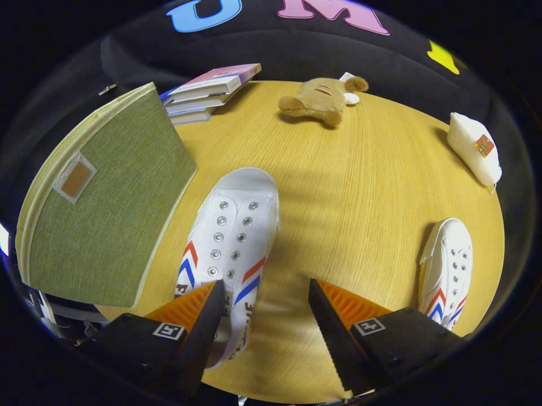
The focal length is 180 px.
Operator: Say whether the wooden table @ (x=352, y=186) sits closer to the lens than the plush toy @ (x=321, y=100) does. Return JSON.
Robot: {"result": true}
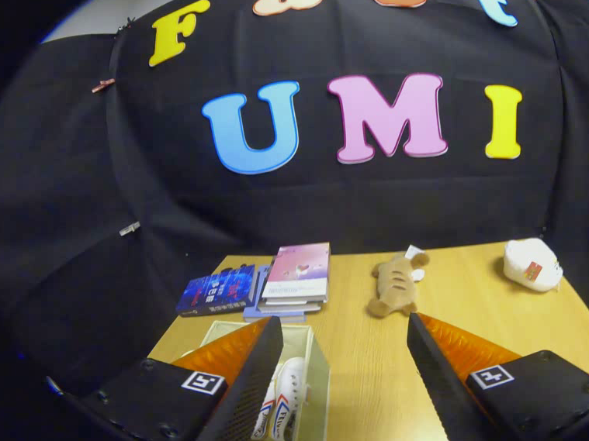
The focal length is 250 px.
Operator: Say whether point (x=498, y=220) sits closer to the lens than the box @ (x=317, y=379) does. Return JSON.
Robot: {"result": false}
